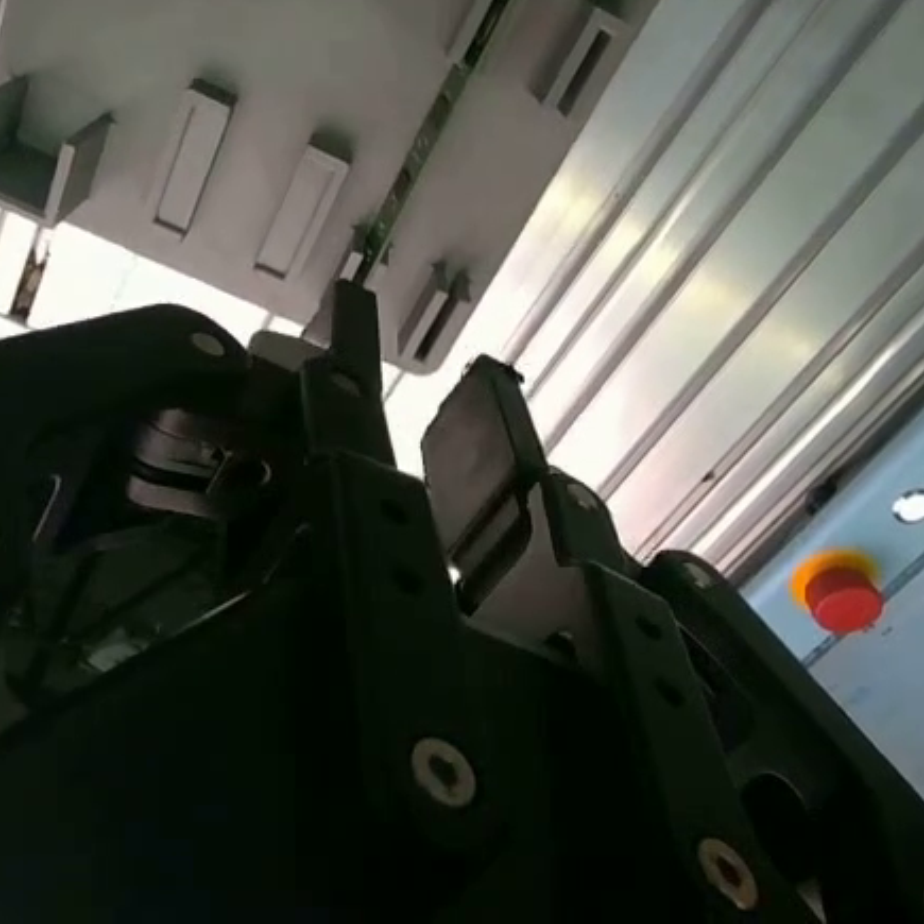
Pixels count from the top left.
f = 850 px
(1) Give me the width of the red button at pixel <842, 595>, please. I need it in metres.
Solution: 0.027m
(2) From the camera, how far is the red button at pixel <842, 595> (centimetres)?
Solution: 36.1cm
